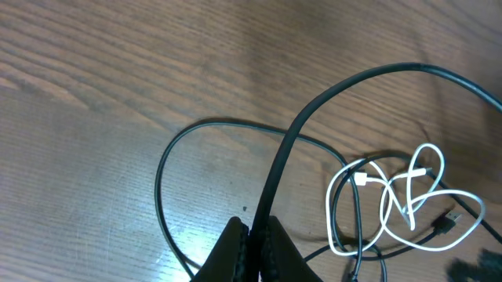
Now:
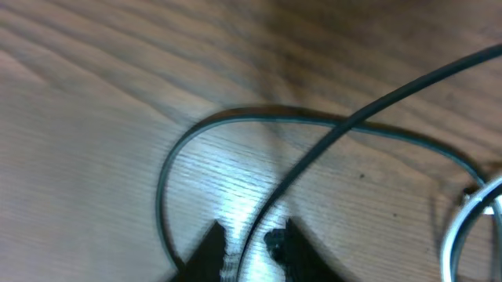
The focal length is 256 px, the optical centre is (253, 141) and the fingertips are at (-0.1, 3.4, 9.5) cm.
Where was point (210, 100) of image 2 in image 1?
[191, 117]
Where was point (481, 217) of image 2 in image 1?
[347, 182]
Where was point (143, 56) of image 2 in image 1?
[153, 92]
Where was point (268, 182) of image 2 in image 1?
[225, 168]
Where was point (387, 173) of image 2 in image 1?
[293, 159]
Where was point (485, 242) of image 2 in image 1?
[350, 198]
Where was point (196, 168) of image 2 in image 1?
[180, 159]
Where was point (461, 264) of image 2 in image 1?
[338, 213]
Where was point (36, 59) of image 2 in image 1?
[83, 92]
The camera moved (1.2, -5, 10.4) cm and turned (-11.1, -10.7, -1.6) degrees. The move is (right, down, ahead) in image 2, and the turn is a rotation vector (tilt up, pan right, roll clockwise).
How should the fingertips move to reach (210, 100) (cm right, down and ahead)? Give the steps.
Match in image 1: (191, 117)
Lens distortion: small
With the camera's turn undone = (191, 117) rotated by (11.1, 10.7, 1.6) degrees = (240, 66)
Parallax in y = 66 - 100 = -34 px
Pixels from centre = 66 - 141 = -75 px
Depth = (focal length * move down - pixels from centre * move ahead) / parallax = (256 * (-5) - (-75) * 10.4) / (-34) = (-1280 - (-780)) / (-34) = -500 / (-34) = 14.7 cm
Right of the camera = (x - centre x) * depth / focal length = (210 - 253) * 14.7 / 256 = -2.5 cm
Down from the camera = (y - centre y) * depth / focal length = (100 - 141) * 14.7 / 256 = -2.4 cm
From the fingertips = (right, down, depth) - fingertips = (-2.5, -2.4, 14.7) - (-0.1, 3.4, 9.5) = (-2.4, -5.8, 5.2) cm
Is that point where the fingertips would close? no
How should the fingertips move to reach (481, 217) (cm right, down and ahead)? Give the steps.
Match in image 1: (347, 182)
Lens distortion: small
With the camera's turn undone = (347, 182) rotated by (11.1, 10.7, 1.6) degrees = (404, 137)
Parallax in y = 137 - 217 = -80 px
Pixels from centre = 137 - 141 = -4 px
Depth = (focal length * move down - pixels from centre * move ahead) / parallax = (256 * (-5) - (-4) * 10.4) / (-80) = (-1280 - (-41.6)) / (-80) = -1238.4 / (-80) = 15.5 cm
Right of the camera ≈ 14.1 cm
Down from the camera ≈ 4.7 cm
From the fingertips = (right, down, depth) - fingertips = (14.1, 4.7, 15.5) - (-0.1, 3.4, 9.5) = (14.2, 1.3, 6.0) cm
Is that point where the fingertips would close? no
